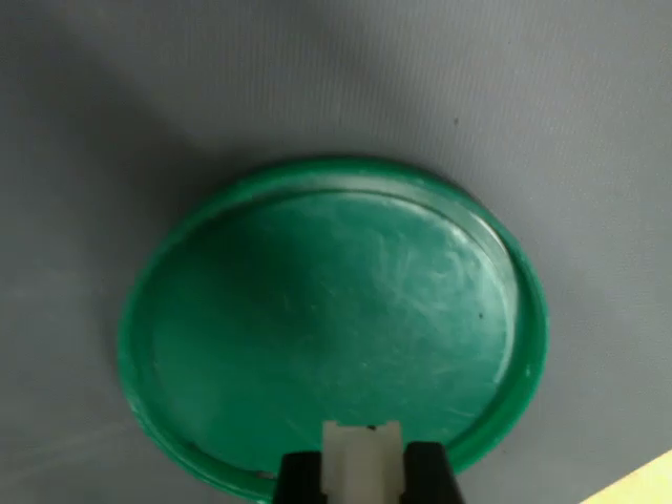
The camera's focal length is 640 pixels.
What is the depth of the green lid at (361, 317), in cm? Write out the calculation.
Real size ≈ 8.7 cm
Endpoints: (119, 355), (541, 290)
Size in pixels = √((541 - 119)² + (355 - 290)²) = 427 px
Depth = focal length × real size / size in pixels = 640 × 8.7 / 427 = 13.0 cm
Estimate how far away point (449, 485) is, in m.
0.096
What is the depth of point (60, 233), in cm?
12.3
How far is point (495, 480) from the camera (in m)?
0.164
